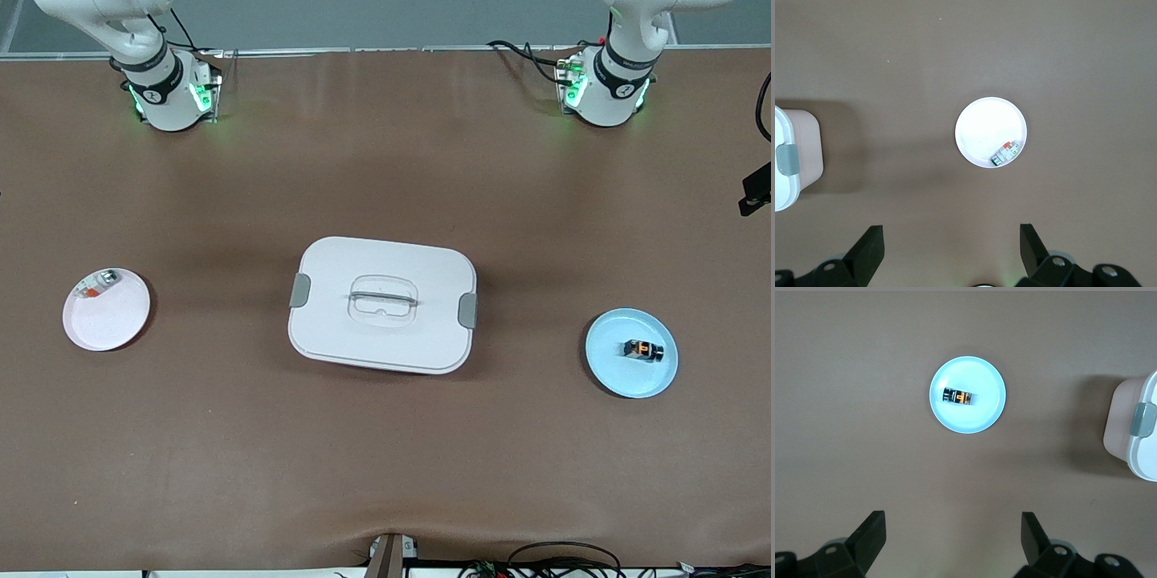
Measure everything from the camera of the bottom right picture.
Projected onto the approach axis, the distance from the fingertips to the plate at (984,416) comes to 430 millimeters.
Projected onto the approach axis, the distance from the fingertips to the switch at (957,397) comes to 393 millimeters.
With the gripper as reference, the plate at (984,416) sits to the right.
